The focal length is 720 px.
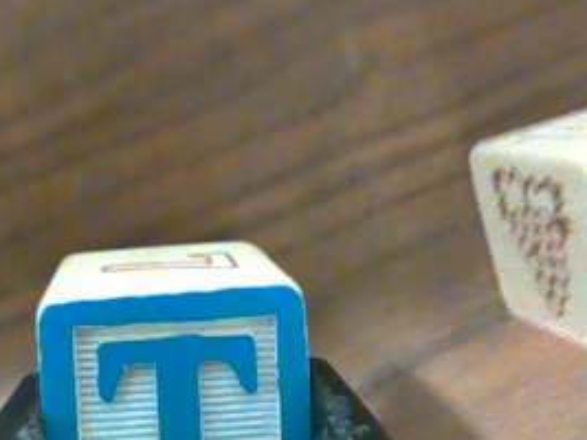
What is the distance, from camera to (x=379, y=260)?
4.87 inches

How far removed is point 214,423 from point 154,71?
2.21 inches

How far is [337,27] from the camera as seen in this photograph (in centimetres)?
11.7

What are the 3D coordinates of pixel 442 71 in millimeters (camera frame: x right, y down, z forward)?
(24, -25, 123)

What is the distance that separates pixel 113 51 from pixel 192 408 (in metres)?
0.06

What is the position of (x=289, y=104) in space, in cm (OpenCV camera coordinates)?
(-0.1, -1.9, 11.6)

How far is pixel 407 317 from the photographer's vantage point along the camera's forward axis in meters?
0.13

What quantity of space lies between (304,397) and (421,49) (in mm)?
64

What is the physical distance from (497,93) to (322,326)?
4.9cm

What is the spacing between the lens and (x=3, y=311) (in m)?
0.11

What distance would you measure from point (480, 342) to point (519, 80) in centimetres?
4.5

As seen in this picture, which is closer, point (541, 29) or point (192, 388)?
point (192, 388)

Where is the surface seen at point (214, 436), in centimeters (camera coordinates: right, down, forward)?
(-0.9, 2.4, 8.1)

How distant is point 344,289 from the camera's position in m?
0.12

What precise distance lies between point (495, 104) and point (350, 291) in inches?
1.56

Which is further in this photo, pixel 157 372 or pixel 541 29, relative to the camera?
pixel 541 29

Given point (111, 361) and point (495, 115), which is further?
point (495, 115)

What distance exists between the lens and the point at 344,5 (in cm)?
11.7

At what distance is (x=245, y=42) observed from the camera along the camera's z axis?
0.11 metres

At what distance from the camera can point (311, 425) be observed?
0.278 feet

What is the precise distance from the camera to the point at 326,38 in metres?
0.12
